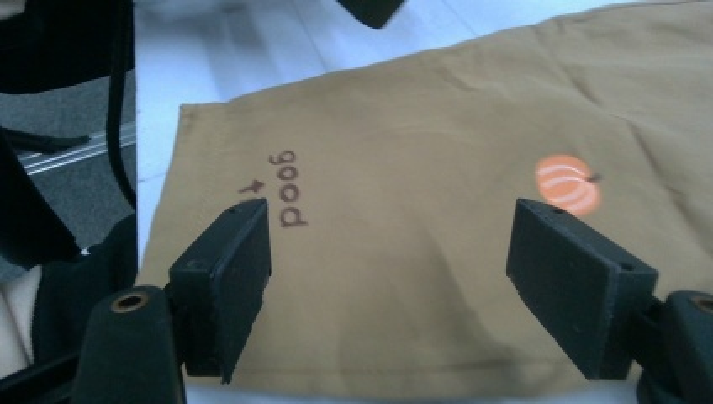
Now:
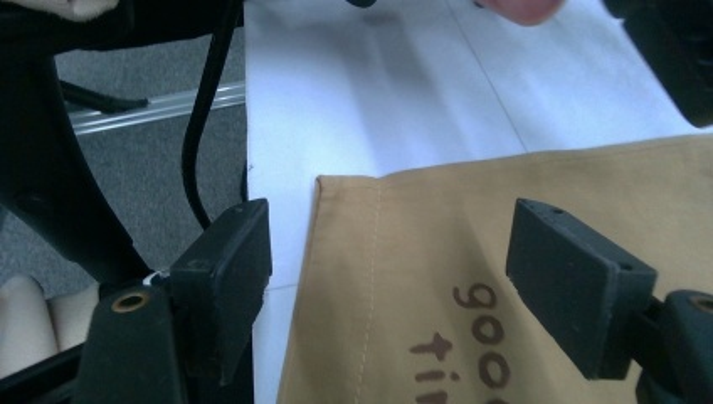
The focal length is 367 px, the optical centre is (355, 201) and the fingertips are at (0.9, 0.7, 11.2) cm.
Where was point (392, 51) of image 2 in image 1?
[238, 28]
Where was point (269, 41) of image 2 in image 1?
[152, 34]
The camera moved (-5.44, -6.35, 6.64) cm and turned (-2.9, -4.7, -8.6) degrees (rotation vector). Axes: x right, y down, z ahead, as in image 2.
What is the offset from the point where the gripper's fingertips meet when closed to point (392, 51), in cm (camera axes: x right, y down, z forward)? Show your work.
In image 1: (238, 28)
Lens distortion: small
Without the rotation = (238, 28) rotated by (2.9, 4.7, 8.6) degrees = (296, -5)
Disparity in x = 296 - 392 = -96 px
Pixels from centre = 296 - 355 = -59 px
Depth = (focal length × move right - pixels from centre × move ahead) / disparity = (367 × (-5.44) - (-59) × 6.64) / (-96) = (-1996.48 - (-391.76)) / (-96) = -1604.72 / (-96) = 16.7 cm
Right of the camera = (x - centre x) × depth / focal length = (392 - 355) × 16.7 / 367 = 1.7 cm
Down from the camera = (y - centre y) × depth / focal length = (51 - 201) × 16.7 / 367 = -6.8 cm
From the fingertips = (right, down, depth) - fingertips = (1.7, -6.8, 16.7) - (0.9, 0.7, 11.2) = (0.8, -7.5, 5.5) cm
Would closing now pinch that exact spot? no
